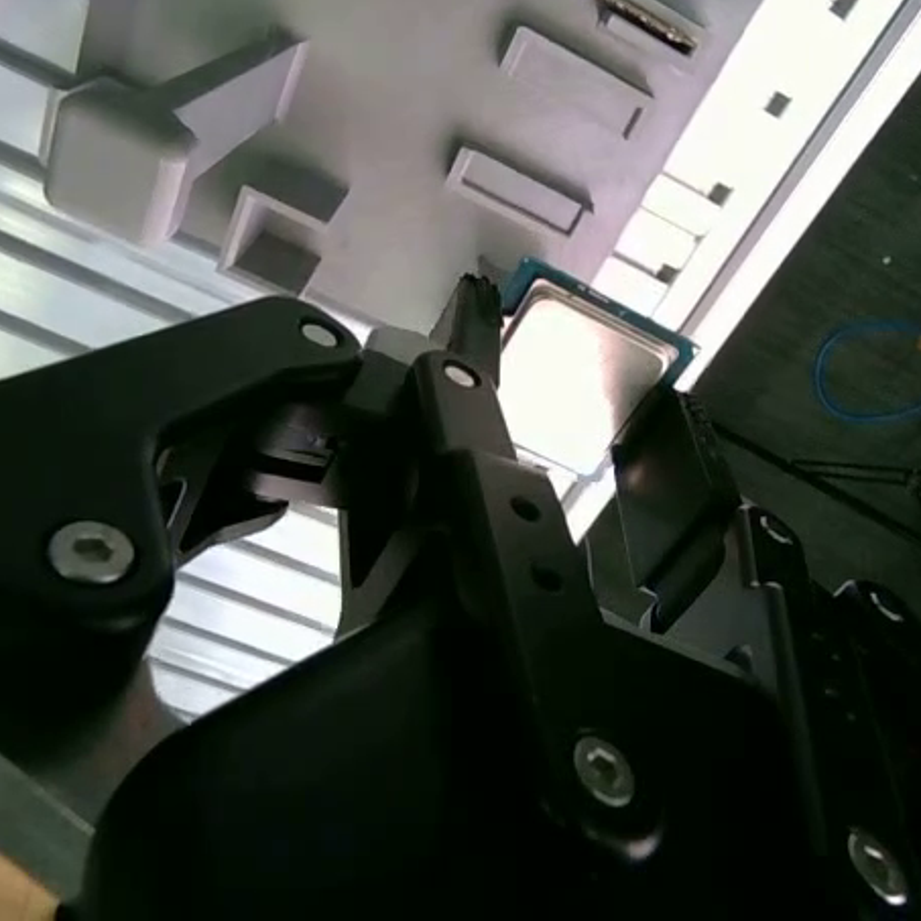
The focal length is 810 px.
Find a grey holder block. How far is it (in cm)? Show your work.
Location: (537, 62)
Edges: (509, 46), (637, 116)
Size in pixels = sqrt((637 - 509)**2 + (116 - 46)**2) = 146 px
True size ~ 5.4 cm
Depth = focal length * true size / size in pixels = 810 * 5.4 / 146 = 30.0 cm
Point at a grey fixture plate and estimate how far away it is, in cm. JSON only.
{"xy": [409, 25], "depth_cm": 29.3}
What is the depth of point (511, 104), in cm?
30.8
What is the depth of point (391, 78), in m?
0.303
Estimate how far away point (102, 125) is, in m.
0.181
